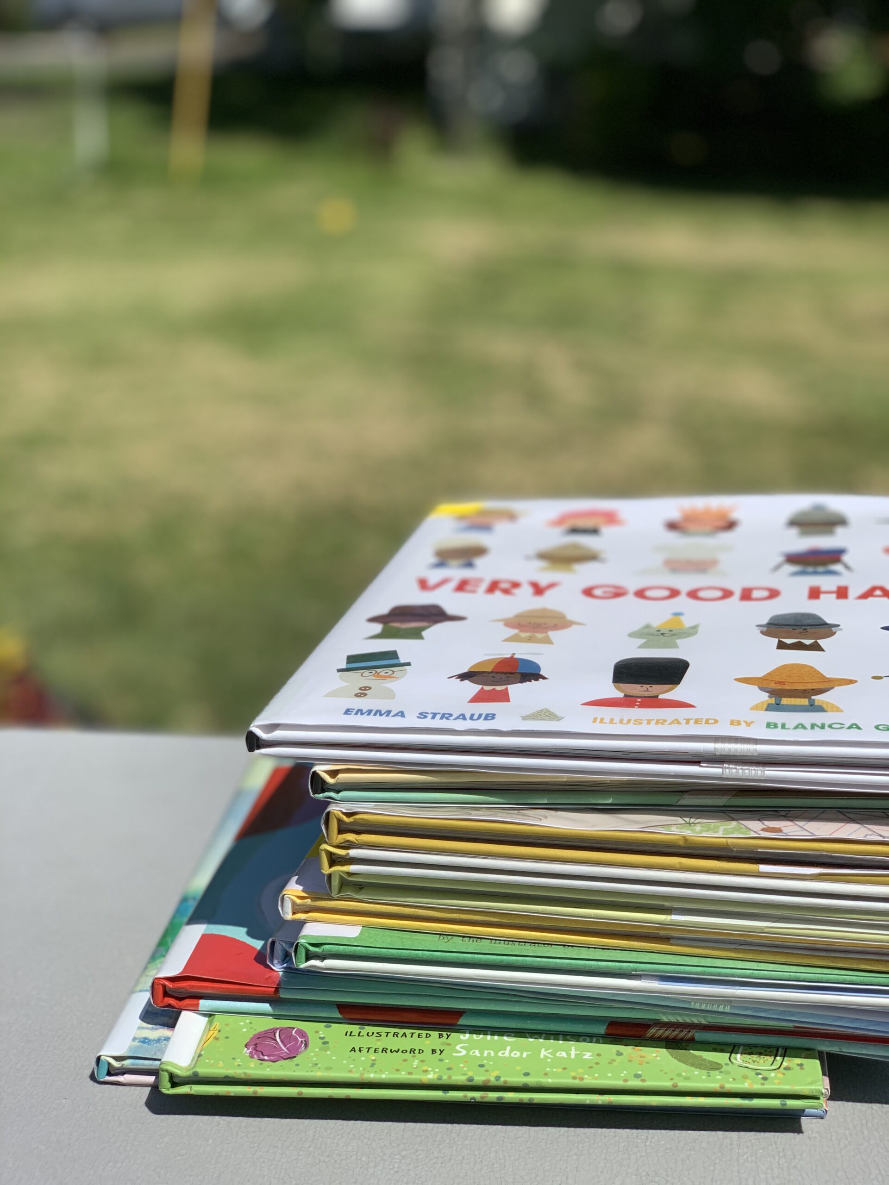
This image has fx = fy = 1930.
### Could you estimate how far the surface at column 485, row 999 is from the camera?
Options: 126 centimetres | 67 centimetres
67 centimetres

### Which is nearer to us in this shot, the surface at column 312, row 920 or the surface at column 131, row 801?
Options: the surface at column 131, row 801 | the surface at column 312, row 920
the surface at column 312, row 920

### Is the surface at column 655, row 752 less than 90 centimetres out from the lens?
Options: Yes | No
Yes

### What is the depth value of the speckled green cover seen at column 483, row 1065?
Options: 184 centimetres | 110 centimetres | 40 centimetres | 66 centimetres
66 centimetres

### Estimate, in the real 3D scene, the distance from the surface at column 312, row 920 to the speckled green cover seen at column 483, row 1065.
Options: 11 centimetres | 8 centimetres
8 centimetres

